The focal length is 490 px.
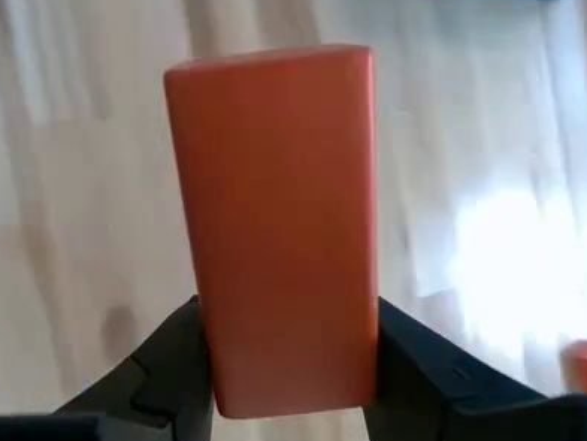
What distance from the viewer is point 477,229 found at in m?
0.366

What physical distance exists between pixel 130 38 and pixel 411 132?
0.625 ft

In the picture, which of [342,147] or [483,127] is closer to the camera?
[342,147]

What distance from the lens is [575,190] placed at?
431 mm

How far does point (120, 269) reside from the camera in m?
0.229

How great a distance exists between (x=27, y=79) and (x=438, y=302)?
282 mm

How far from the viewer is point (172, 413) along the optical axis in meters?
0.063

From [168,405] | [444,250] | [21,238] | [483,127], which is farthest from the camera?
[483,127]

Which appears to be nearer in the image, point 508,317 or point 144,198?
point 144,198

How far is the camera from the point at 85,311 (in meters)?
0.219

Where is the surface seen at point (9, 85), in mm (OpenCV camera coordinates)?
(-129, -62, 208)

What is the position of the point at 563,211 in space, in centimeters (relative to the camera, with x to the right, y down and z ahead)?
(21.7, -0.7, 42.1)

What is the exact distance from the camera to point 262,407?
0.086 m

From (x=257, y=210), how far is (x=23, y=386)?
0.187 metres

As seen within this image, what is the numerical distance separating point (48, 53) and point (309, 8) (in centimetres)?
15.7

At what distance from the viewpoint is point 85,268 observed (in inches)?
8.69

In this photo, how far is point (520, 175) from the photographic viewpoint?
1.297 ft

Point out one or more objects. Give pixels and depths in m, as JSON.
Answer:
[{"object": "red-orange bar", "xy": [274, 223], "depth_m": 0.077}]
